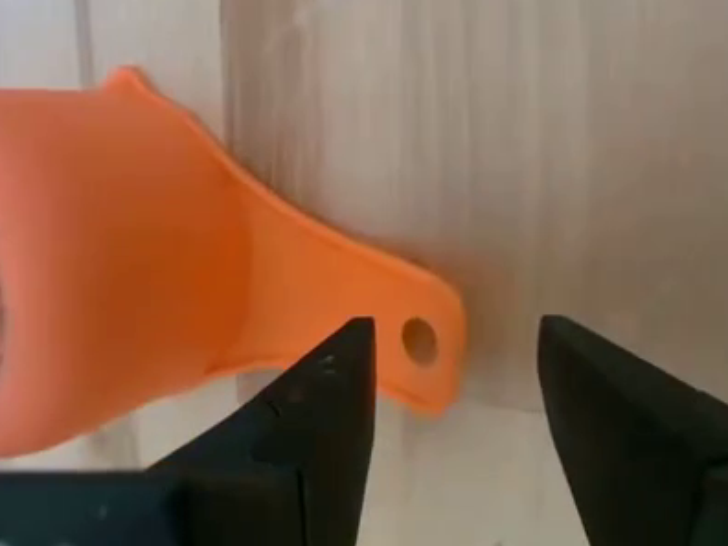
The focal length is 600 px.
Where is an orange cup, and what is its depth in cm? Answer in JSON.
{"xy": [72, 269], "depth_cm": 11.3}
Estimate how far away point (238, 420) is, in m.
0.066
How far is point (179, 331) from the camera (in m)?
0.134
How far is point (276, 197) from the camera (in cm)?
14.4
